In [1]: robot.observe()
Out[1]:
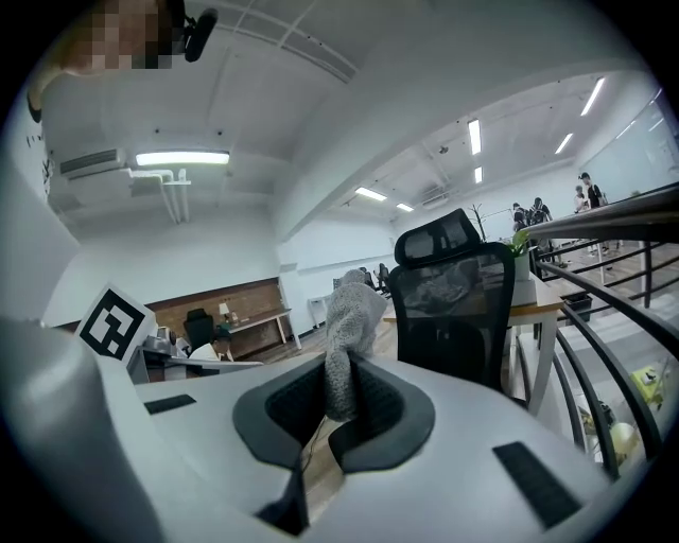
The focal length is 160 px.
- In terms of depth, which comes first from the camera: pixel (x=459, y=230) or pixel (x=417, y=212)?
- pixel (x=459, y=230)
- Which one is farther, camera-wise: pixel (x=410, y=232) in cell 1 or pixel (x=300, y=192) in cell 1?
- pixel (x=300, y=192) in cell 1
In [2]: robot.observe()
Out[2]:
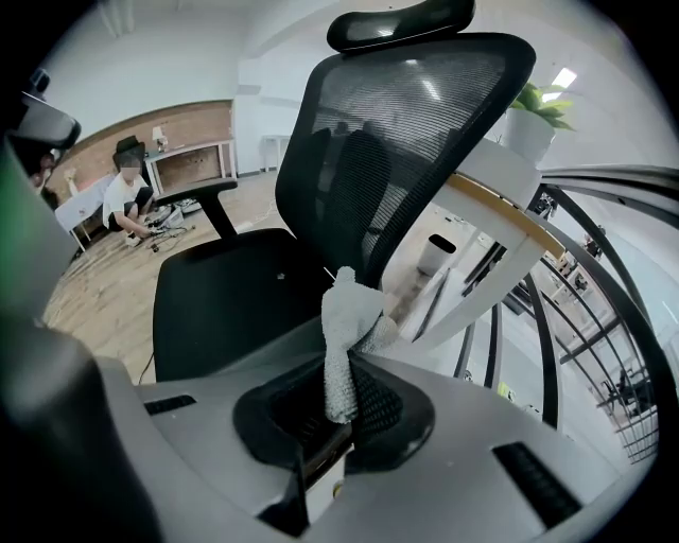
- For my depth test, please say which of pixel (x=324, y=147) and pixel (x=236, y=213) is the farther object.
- pixel (x=236, y=213)
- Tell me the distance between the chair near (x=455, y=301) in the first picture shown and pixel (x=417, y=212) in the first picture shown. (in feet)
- 21.3 feet
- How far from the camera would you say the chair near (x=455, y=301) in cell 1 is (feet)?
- 1.6 feet
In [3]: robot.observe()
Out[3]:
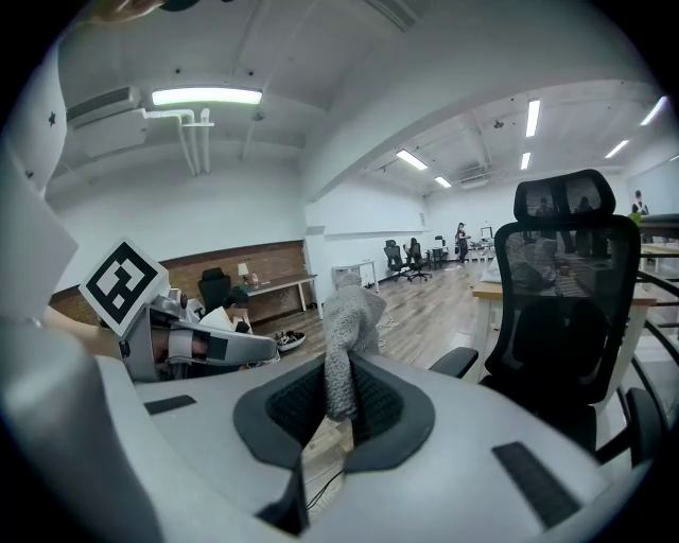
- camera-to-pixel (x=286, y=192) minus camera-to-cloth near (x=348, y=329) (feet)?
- 8.6 feet
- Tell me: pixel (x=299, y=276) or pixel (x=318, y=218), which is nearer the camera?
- pixel (x=299, y=276)
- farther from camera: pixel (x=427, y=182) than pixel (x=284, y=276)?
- yes
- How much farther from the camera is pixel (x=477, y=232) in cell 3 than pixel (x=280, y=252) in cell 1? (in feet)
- 4.0 feet
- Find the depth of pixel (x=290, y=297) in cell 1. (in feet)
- 10.7 feet
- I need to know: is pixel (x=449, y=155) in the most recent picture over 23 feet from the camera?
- no
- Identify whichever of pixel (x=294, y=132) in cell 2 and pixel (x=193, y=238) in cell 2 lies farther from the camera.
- pixel (x=193, y=238) in cell 2
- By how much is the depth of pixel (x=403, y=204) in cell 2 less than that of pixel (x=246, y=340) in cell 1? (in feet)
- 8.0 feet
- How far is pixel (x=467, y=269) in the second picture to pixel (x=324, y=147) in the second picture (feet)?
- 5.5 feet
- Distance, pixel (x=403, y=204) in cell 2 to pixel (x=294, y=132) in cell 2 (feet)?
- 1.3 feet
